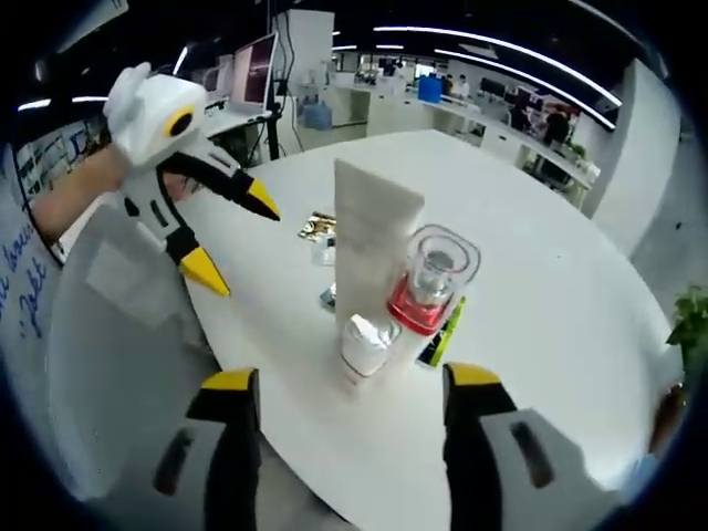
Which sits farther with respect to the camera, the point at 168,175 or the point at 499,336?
the point at 499,336

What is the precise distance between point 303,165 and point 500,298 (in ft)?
1.718

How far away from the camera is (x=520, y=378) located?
0.207 m

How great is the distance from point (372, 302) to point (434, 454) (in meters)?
0.171

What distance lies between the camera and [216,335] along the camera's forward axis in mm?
234

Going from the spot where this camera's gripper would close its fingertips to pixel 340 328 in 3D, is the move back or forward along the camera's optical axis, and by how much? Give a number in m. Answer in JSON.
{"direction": "forward", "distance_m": 0.103}

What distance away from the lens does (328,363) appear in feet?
0.745

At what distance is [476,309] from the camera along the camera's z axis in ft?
0.918

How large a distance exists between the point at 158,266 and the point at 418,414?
436 millimetres

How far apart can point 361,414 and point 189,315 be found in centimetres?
24.7

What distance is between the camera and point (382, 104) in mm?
2289

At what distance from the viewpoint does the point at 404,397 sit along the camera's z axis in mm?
203

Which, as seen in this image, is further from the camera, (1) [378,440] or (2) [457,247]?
(1) [378,440]

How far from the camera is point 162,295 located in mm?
263

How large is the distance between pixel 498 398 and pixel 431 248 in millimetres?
79

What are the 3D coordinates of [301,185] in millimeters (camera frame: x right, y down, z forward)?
(-108, -170, 472)

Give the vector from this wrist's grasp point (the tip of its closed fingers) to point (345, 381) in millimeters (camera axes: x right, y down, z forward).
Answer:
(-17, 63, 87)

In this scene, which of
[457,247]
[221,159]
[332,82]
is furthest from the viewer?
[332,82]

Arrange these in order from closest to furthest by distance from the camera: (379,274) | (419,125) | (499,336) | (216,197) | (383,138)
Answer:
(379,274), (499,336), (216,197), (383,138), (419,125)

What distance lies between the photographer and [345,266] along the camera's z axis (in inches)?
6.32

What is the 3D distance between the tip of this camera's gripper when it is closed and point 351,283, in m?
0.058

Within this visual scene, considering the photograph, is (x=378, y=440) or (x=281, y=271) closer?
(x=378, y=440)

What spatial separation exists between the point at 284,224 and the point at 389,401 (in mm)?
310

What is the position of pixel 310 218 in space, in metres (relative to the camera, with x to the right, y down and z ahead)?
(-0.071, -0.079, 0.389)

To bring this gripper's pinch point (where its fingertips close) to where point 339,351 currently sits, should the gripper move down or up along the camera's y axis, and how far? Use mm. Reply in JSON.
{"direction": "down", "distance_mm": 38}

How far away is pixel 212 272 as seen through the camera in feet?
0.454

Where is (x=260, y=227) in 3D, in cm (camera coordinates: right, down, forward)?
(-15.5, -6.3, 37.2)
